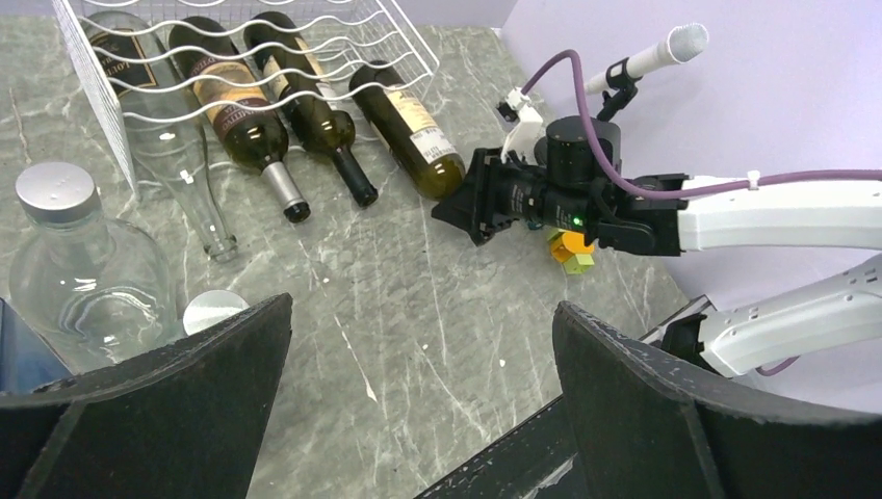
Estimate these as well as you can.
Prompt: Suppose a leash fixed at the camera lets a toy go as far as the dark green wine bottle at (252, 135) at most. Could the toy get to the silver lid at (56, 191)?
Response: Yes

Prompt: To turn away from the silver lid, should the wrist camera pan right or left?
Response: Right

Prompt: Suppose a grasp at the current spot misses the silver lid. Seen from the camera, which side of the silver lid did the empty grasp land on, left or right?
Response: Right

